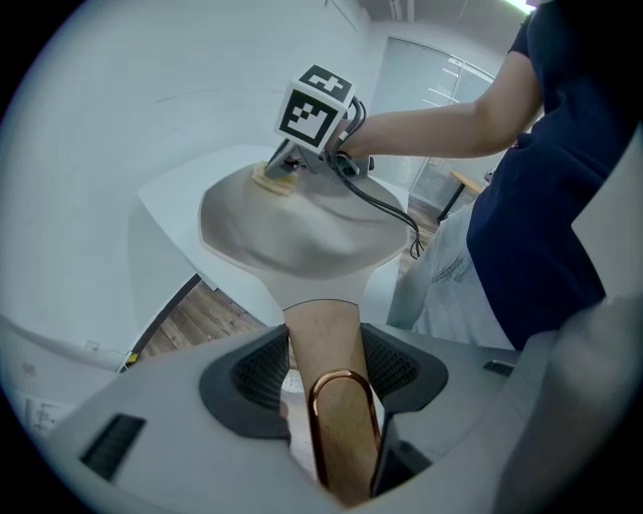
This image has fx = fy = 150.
Between the point at (211, 275) and the point at (234, 317), the nearer to the camera turns out to be the point at (211, 275).
Of the two, the point at (385, 219) and the point at (385, 317), the one nearest the camera is the point at (385, 317).
Taking depth into account, the point at (385, 219) and the point at (234, 317) are 98 cm apart.
Measured from the camera, the point at (355, 159) is 20 cm away.
The real-world distance between the point at (211, 275) and the point at (355, 159) is approximately 29 cm.
